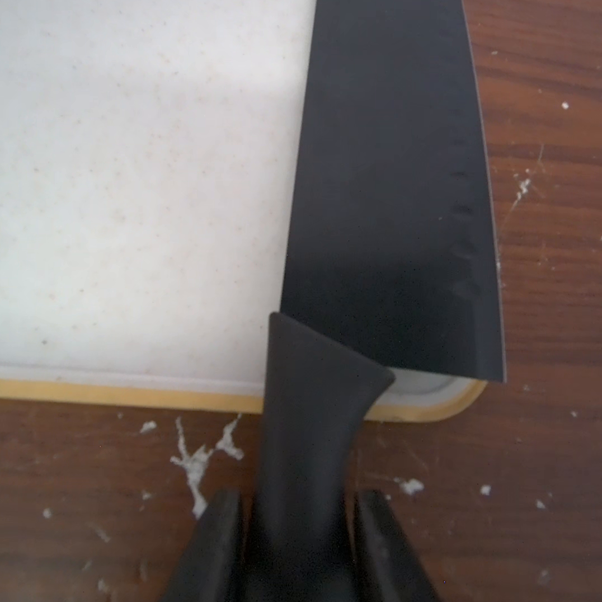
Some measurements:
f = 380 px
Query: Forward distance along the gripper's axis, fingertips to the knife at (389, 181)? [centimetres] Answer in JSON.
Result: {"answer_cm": 6.9}
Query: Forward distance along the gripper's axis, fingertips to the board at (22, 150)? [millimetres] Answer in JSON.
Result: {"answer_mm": 68}
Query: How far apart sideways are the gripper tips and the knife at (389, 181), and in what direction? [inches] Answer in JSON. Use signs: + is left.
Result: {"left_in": -1.4}
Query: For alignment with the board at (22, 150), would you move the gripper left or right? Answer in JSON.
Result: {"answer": "left"}
